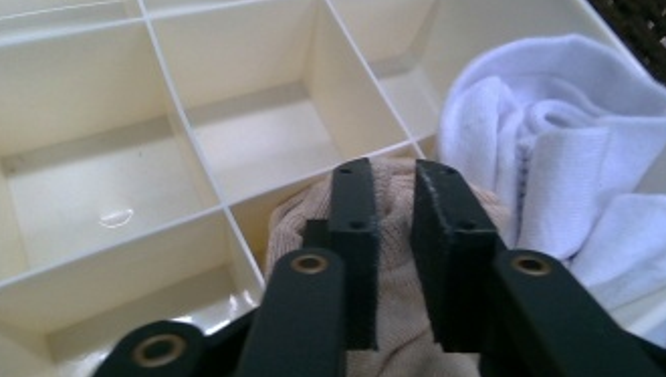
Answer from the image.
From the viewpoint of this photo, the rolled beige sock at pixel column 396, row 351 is 8.9 cm away.
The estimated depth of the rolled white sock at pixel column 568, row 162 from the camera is 10.2 cm.
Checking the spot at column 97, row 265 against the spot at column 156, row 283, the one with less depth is the spot at column 97, row 265.
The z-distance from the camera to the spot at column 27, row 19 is 17.4 cm.
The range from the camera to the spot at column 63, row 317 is 12.3 cm.
